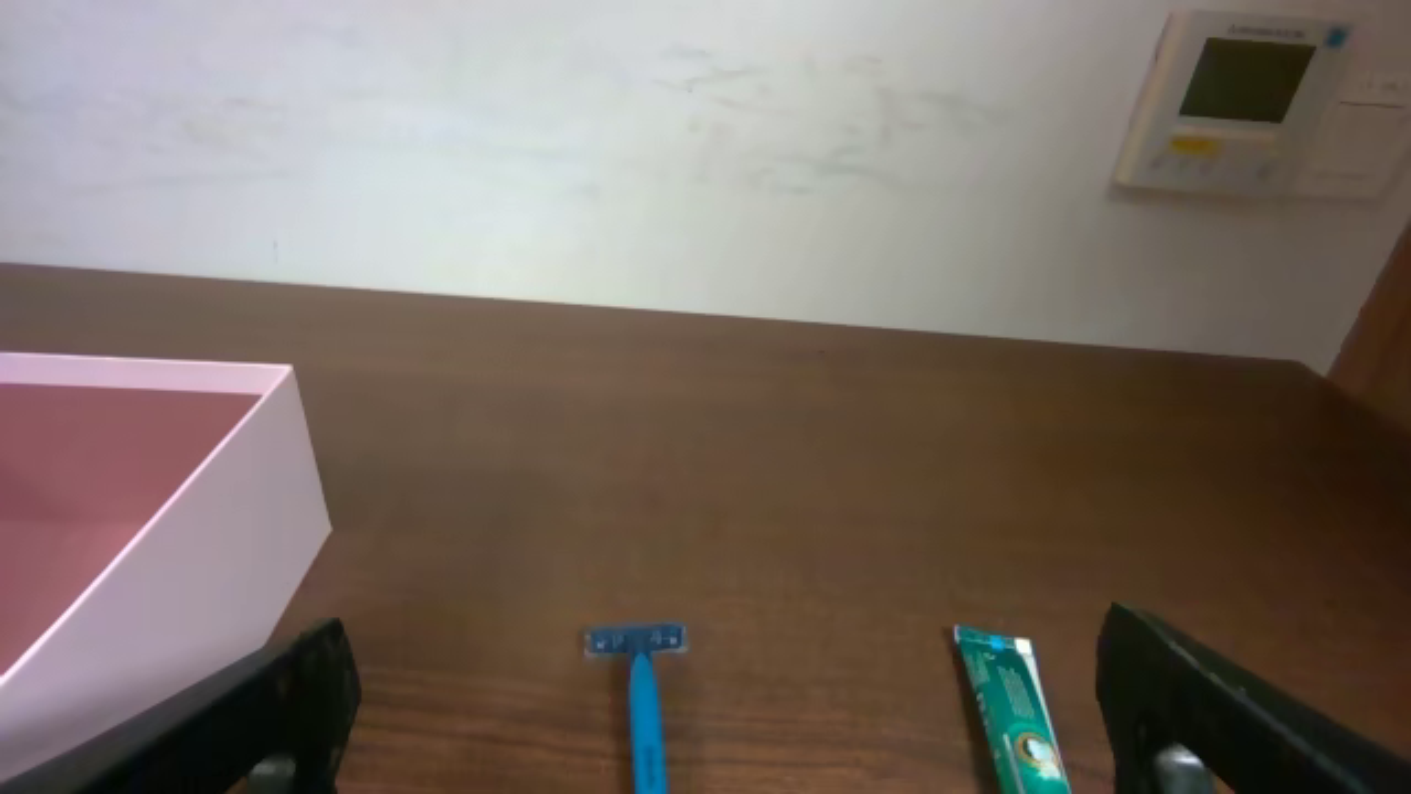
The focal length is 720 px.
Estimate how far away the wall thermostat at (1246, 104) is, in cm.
55.5
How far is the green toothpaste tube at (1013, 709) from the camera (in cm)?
29.2
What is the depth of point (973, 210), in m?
0.59
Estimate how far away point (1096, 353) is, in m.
0.62
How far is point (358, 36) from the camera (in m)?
0.53
